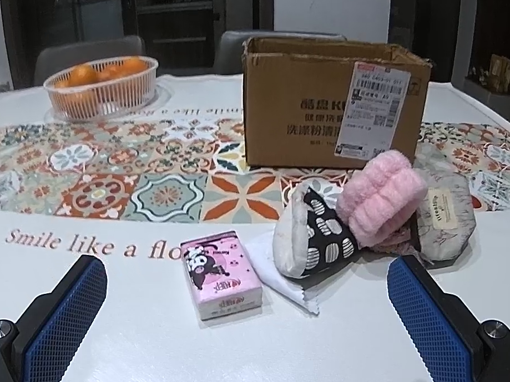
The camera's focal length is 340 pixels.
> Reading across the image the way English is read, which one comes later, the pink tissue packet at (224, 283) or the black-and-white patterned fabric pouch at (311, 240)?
the black-and-white patterned fabric pouch
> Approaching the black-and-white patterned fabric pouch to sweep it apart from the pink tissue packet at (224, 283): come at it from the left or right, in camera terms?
left
